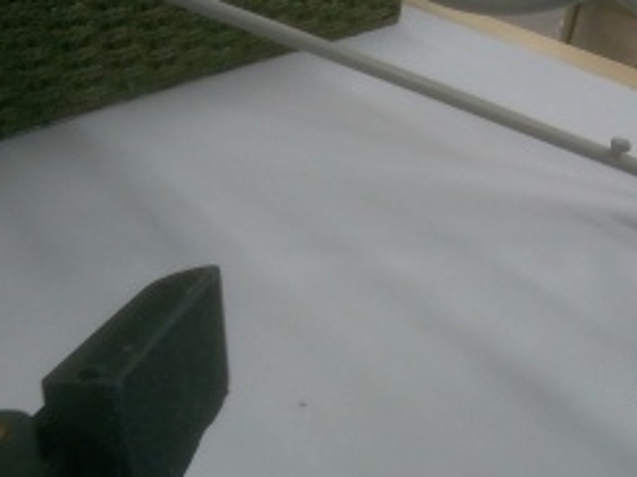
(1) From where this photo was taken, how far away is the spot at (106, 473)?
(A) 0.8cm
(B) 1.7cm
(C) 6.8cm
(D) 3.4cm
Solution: C
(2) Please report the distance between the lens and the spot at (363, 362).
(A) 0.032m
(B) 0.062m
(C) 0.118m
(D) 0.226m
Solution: D
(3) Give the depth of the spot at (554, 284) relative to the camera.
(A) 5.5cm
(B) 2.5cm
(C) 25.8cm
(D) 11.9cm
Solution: C
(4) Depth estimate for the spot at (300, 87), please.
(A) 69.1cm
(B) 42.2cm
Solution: B
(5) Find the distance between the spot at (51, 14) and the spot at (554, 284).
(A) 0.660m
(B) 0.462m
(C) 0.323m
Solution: C
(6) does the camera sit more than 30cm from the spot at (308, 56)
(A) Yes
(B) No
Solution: A
